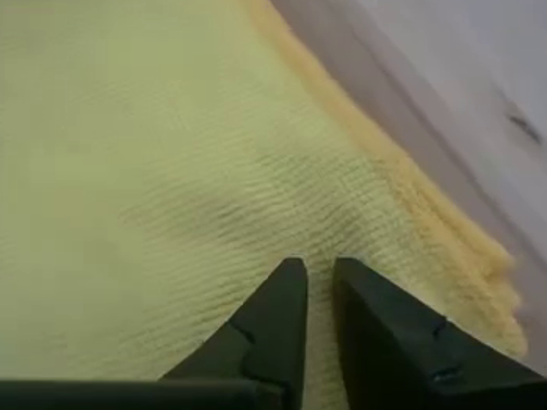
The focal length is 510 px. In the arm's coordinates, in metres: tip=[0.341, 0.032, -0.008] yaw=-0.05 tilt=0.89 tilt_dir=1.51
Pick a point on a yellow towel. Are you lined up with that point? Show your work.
Yellow towel: pixel (65, 147)
Where the gripper would land if lowered straight down: (314, 293)
Error right in the image ≈ -0.064 m
Error up in the image ≈ 0.038 m
Image right, in the arm's axes = (cos(yaw), sin(yaw)) = (cos(-0.05), sin(-0.05)) = (0.999, -0.050)
Image up, in the arm's axes = (-sin(yaw), cos(yaw)) = (0.050, 0.999)
Move = error right × image right + error up × image up = -0.064 × (0.999, -0.050) + 0.038 × (0.050, 0.999) = (-0.062, 0.041) m
Target = tip + move = (0.341, 0.032) + (-0.062, 0.041) = (0.279, 0.073) m
Distance to move = √((-0.062)² + 0.041²) = 0.074 m
Lined up (within 0.02 m)? 0.074 ≥ 0.02, so no
